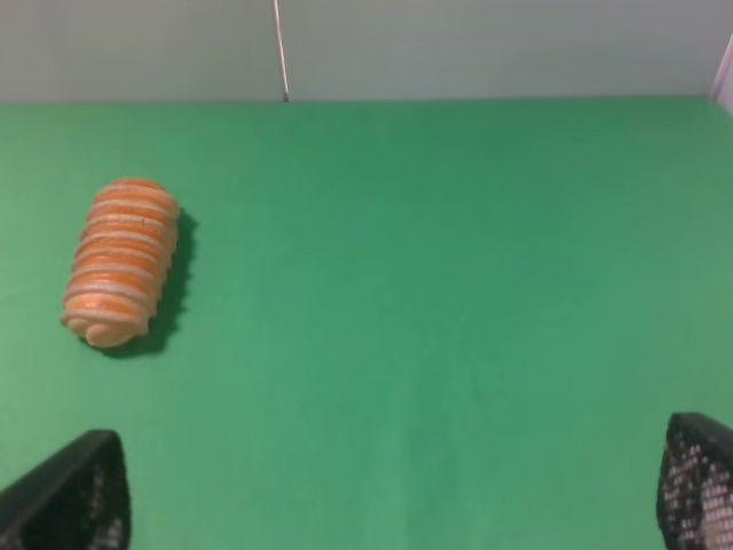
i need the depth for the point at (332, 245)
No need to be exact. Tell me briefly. 54 cm.
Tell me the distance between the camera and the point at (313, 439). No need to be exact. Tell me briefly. Roughly 42 cm from the viewpoint.
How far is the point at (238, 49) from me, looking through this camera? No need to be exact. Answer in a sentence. It's 62 cm away.
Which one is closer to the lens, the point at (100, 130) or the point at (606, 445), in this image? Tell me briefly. The point at (606, 445), by the look of it.
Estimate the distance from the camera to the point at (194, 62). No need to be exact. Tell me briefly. 63 cm from the camera.
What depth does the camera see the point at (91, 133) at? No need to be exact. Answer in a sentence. That's 64 cm.
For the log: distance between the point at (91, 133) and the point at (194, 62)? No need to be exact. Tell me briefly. Looks like 11 cm.
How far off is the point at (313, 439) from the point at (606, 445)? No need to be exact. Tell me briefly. Somewhere around 17 cm.
